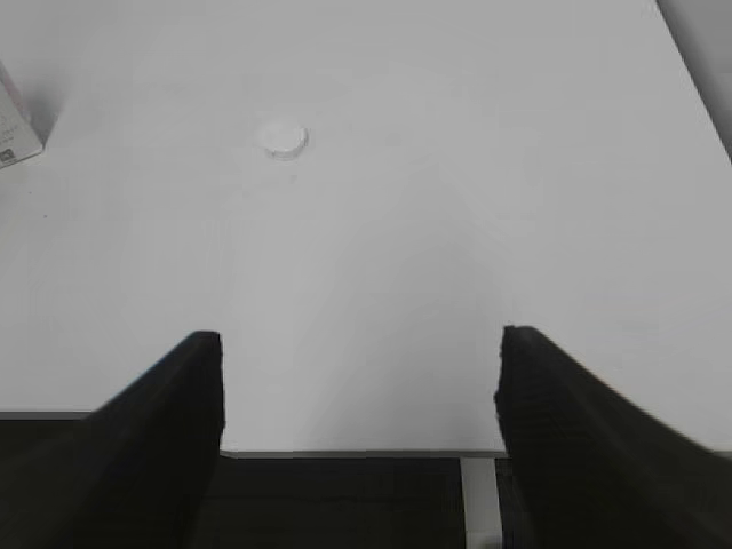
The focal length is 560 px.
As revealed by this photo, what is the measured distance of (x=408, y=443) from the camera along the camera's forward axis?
0.345 metres

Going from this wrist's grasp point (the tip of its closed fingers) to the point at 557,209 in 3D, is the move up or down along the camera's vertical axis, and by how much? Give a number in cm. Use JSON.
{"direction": "up", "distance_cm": 6.0}

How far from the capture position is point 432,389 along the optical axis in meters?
0.363

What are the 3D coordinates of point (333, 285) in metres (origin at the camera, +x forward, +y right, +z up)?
(0.404, -0.025, -0.023)

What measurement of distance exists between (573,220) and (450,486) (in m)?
0.780

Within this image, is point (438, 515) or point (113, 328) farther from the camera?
point (438, 515)

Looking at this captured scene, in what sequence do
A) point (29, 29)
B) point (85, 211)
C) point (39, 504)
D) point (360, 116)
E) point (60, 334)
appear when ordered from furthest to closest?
point (29, 29)
point (360, 116)
point (85, 211)
point (60, 334)
point (39, 504)

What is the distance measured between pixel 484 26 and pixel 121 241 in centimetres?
39.5

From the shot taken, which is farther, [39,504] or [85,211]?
[85,211]

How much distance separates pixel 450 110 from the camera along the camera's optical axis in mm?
499

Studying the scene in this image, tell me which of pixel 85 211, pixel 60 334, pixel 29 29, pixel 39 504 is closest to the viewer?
pixel 39 504

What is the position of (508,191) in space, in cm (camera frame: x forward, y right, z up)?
(45.0, 11.2, 5.0)

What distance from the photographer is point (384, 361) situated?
373 millimetres

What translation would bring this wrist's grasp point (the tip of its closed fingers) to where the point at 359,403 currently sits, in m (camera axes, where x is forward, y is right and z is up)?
(0.237, -0.004, -0.070)

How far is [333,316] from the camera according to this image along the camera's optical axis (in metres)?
0.391

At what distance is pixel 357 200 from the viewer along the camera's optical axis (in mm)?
445

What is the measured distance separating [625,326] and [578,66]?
26.6 cm

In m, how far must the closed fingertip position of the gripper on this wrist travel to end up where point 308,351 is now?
0.262

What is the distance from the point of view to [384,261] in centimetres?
41.5

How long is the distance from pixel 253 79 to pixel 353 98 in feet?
0.318

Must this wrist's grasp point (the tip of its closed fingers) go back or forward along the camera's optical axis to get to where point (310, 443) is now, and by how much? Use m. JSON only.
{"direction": "forward", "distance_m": 0.224}

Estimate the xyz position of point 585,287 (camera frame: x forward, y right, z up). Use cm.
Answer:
(40.3, 15.5, -2.4)

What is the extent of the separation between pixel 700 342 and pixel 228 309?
32.2cm

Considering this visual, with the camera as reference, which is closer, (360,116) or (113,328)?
(113,328)

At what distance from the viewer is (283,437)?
1.137 ft

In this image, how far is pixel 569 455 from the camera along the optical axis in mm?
88

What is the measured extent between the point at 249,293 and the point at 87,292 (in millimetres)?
115
